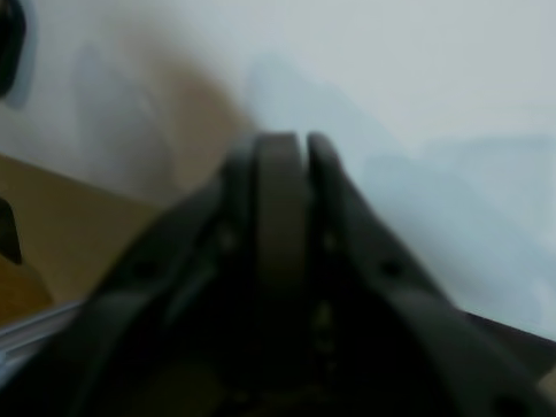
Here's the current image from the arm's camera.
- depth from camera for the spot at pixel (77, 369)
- 7.0 cm
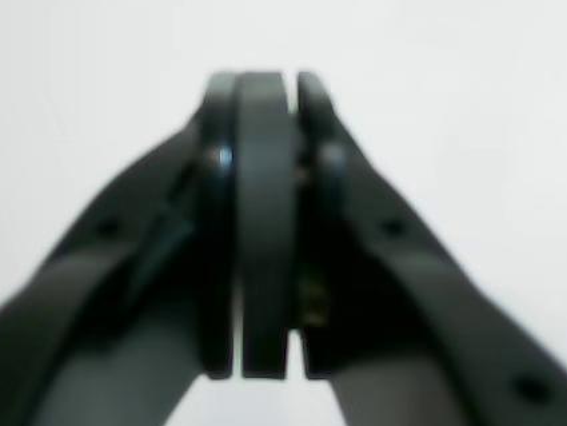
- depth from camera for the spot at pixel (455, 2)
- 19.6 cm
